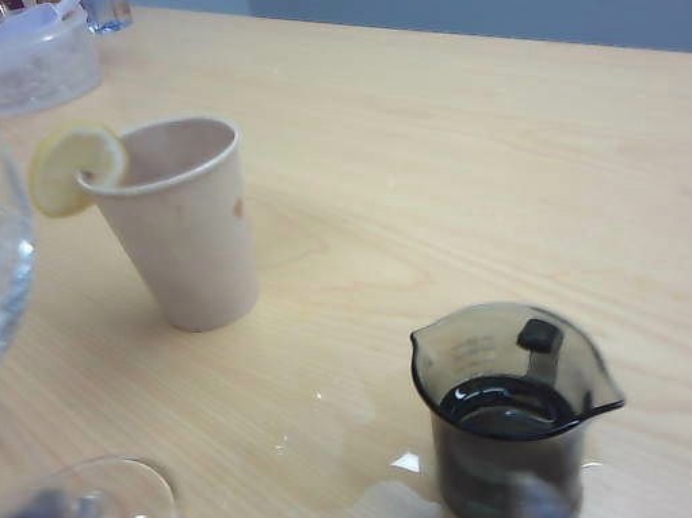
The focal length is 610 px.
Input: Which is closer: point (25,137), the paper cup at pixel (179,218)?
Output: The paper cup at pixel (179,218)
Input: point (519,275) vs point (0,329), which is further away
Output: Point (519,275)
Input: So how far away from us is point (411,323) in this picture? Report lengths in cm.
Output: 30.7 cm
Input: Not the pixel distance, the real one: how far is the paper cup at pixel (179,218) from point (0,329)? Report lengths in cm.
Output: 12.8 cm
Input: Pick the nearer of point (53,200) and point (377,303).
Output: Point (53,200)
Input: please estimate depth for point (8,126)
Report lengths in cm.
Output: 62.1 cm
